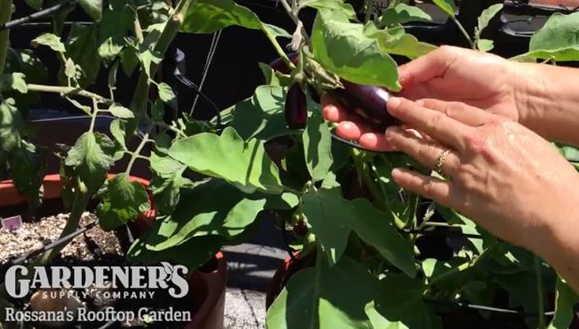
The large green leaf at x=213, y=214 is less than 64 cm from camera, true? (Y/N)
N

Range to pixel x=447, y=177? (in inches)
It's about 38.3 in away.

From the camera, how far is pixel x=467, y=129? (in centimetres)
Somewhere near 93.6 cm.

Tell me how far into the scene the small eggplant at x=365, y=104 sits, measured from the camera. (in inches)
Approximately 39.8 in.

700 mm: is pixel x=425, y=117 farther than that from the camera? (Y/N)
Y

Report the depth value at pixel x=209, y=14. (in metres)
Approximately 1.058 m.

